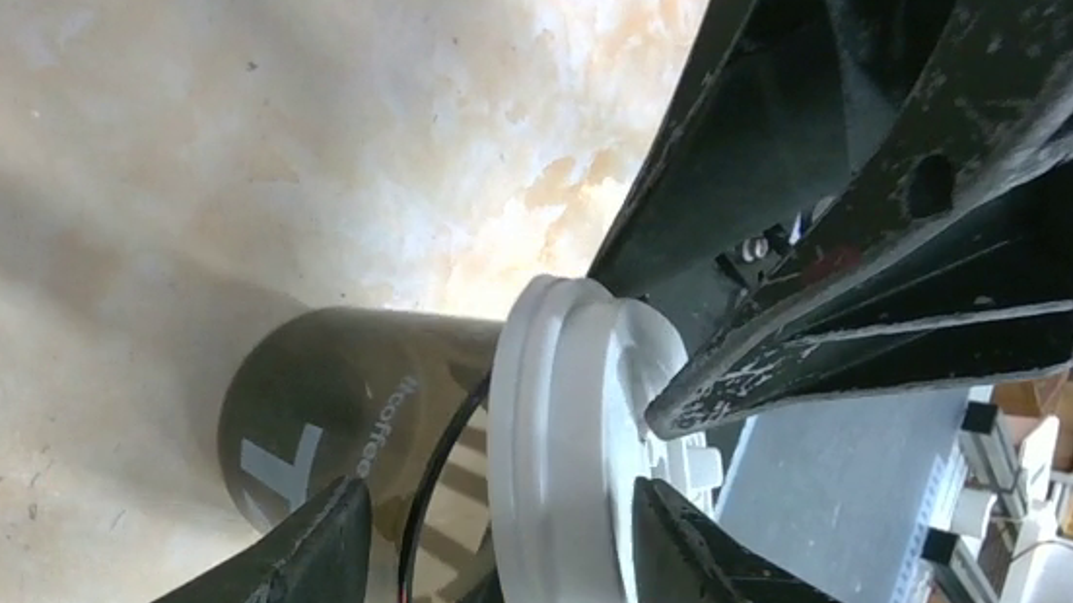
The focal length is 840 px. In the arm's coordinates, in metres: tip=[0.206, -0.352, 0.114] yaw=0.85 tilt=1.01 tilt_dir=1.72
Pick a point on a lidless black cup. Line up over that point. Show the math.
Lidless black cup: pixel (356, 393)
Going straight down, the gripper lands at: (499, 504)
Gap right in the image ~ -0.001 m
Gap up in the image ~ 0.015 m
Image right, in the arm's axes = (cos(yaw), sin(yaw)) = (cos(0.85), sin(0.85)) = (0.660, 0.751)
Image up, in the arm's axes = (-sin(yaw), cos(yaw)) = (-0.751, 0.660)
Move = gap right * image right + gap up * image up = -0.001 * (0.660, 0.751) + 0.015 * (-0.751, 0.660) = (-0.012, 0.009) m
Goal = tip + move = (0.206, -0.352) + (-0.012, 0.009) = (0.194, -0.343) m
Distance to move = sqrt((-0.012)**2 + 0.009**2) = 0.015 m
Lined up to begin with (within 0.02 m)? 0.015 < 0.02, so yes
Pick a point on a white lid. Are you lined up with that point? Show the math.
White lid: pixel (591, 351)
Going straight down, the gripper lands at: (499, 504)
Gap right in the image ~ 0.012 m
Gap up in the image ~ 0.027 m
Image right, in the arm's axes = (cos(yaw), sin(yaw)) = (cos(0.85), sin(0.85)) = (0.660, 0.751)
Image up, in the arm's axes = (-sin(yaw), cos(yaw)) = (-0.751, 0.660)
Move = gap right * image right + gap up * image up = 0.012 * (0.660, 0.751) + 0.027 * (-0.751, 0.660) = (-0.012, 0.027) m
Goal = tip + move = (0.206, -0.352) + (-0.012, 0.027) = (0.194, -0.325) m
Distance to move = sqrt((-0.012)**2 + 0.027**2) = 0.030 m
Lined up (within 0.02 m)? 0.030 >= 0.02, so no
